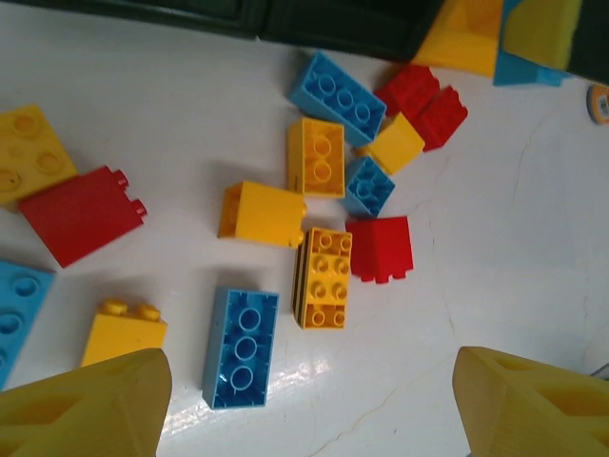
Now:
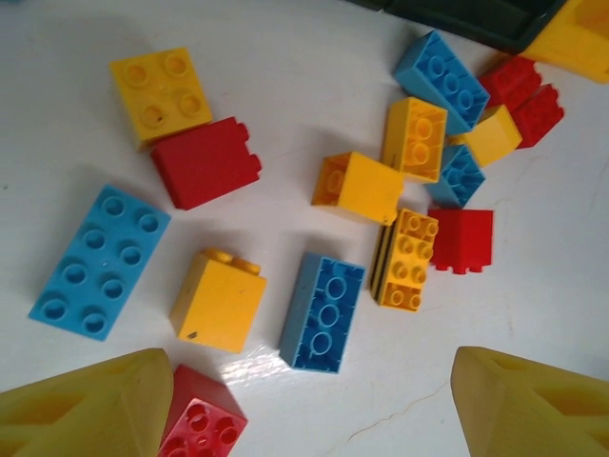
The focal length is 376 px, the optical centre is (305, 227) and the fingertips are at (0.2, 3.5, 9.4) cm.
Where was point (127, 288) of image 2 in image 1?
[9, 360]
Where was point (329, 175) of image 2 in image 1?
[231, 206]
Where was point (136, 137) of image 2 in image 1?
out of view
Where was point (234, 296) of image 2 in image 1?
[131, 346]
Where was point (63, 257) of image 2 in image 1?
out of view
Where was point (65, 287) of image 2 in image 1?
out of view
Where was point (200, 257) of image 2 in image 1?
[94, 311]
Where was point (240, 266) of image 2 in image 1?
[135, 314]
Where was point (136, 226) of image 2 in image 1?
[11, 292]
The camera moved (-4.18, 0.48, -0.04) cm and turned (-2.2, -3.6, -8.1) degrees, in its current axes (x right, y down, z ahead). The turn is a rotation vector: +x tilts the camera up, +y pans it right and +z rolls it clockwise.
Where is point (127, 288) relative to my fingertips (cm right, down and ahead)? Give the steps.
Same point in image 1: (9, 360)
Lens distortion: small
Without the rotation = (9, 360) rotated by (2.2, 3.6, 8.1) degrees = (35, 300)
Parallax in x = 35 - 127 = -92 px
Pixels from centre = 35 - 305 = -270 px
Depth = (focal length × move right - pixels from centre × move ahead) / parallax = (376 × (-4.18) - (-270) × (-0.04)) / (-92) = (-1571.68 - 10.8) / (-92) = -1582.48 / (-92) = 17.2 cm
Right of the camera = (x - centre x) × depth / focal length = (127 - 305) × 17.2 / 376 = -8.1 cm
Down from the camera = (y - centre y) × depth / focal length = (288 - 227) × 17.2 / 376 = 2.8 cm
From the fingertips = (right, down, depth) - fingertips = (-8.1, 2.8, 17.2) - (0.2, 3.5, 9.4) = (-8.3, -0.7, 7.8) cm
If I closed now, would that point be between the fingertips? no
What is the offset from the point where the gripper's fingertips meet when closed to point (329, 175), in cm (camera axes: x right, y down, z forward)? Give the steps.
Same point in image 1: (231, 206)
Lens distortion: small
Without the rotation = (231, 206) rotated by (2.2, 3.6, 8.1) degrees = (260, 183)
Parallax in x = 260 - 329 = -69 px
Pixels from centre = 260 - 305 = -45 px
Depth = (focal length × move right - pixels from centre × move ahead) / parallax = (376 × (-4.18) - (-45) × (-0.04)) / (-69) = (-1571.68 - 1.8) / (-69) = -1573.48 / (-69) = 22.8 cm
Right of the camera = (x - centre x) × depth / focal length = (329 - 305) × 22.8 / 376 = 1.5 cm
Down from the camera = (y - centre y) × depth / focal length = (175 - 227) × 22.8 / 376 = -3.2 cm
From the fingertips = (right, down, depth) - fingertips = (1.5, -3.2, 22.8) - (0.2, 3.5, 9.4) = (1.3, -6.7, 13.4) cm
If I closed now, would that point be between the fingertips? no
